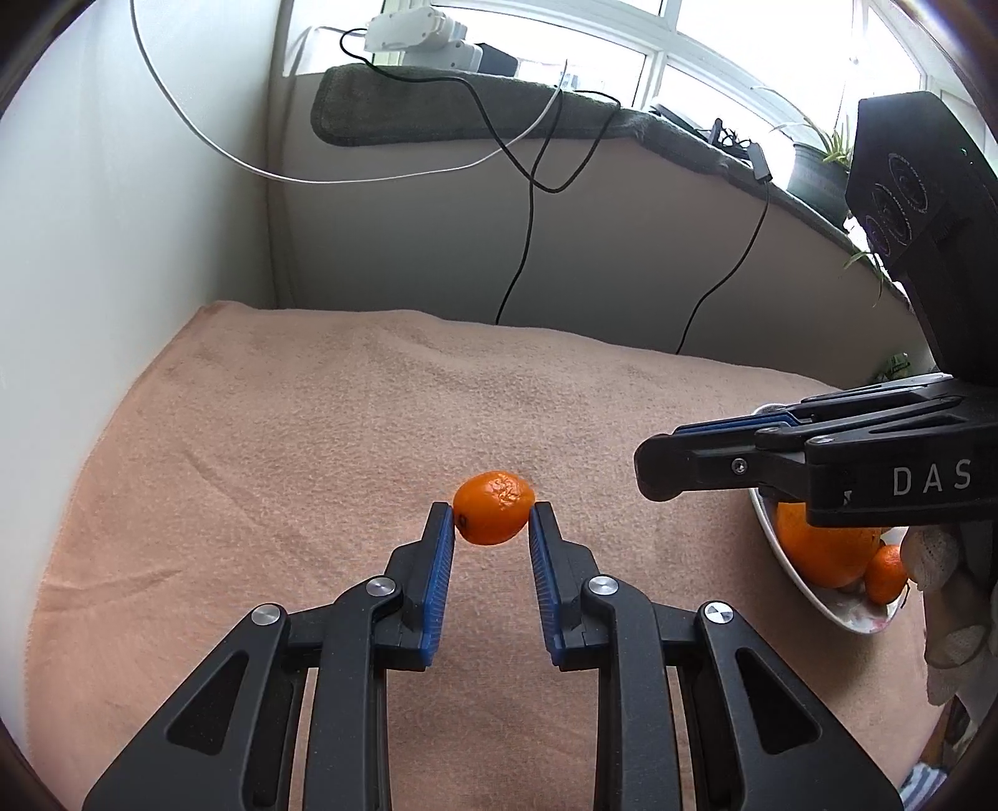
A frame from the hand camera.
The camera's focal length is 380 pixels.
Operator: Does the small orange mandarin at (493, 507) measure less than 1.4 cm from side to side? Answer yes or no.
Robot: No.
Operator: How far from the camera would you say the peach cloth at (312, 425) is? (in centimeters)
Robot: 18.2
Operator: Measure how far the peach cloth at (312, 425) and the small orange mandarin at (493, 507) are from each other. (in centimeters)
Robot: 11.5
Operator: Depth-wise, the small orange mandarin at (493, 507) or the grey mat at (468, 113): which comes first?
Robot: small orange mandarin
